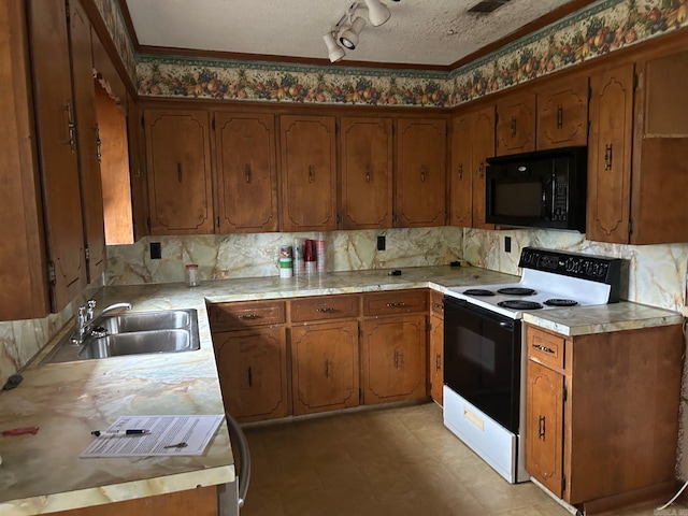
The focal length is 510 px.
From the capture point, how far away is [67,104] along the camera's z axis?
54.4 inches

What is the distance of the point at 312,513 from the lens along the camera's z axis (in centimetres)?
245

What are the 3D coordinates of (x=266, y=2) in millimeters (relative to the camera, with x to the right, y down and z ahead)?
(-390, -1276, 2547)

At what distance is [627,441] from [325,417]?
183 centimetres

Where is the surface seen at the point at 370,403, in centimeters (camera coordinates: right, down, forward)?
(18, 102, 356)

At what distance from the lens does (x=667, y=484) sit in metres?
2.51

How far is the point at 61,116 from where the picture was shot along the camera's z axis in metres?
1.33

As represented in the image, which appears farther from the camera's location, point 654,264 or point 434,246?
point 434,246

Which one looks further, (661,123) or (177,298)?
(177,298)

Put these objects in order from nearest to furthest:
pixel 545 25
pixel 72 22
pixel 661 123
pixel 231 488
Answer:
pixel 231 488
pixel 72 22
pixel 661 123
pixel 545 25

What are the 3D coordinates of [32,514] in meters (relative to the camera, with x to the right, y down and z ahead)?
(-0.65, 0.53, 1.06)

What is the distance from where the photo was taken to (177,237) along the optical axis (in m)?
3.67

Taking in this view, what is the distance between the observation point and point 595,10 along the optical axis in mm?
2574

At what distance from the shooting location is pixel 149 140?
3314mm

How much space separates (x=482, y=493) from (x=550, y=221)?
1472 millimetres

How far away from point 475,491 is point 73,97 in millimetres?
2473

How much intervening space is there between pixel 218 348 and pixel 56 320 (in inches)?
42.3

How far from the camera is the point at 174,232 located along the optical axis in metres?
3.43

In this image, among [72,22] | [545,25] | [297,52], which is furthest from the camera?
[297,52]

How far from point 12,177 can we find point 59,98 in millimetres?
325

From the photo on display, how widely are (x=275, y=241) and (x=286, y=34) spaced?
147 cm

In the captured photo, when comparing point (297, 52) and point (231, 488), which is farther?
point (297, 52)

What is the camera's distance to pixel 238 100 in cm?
346
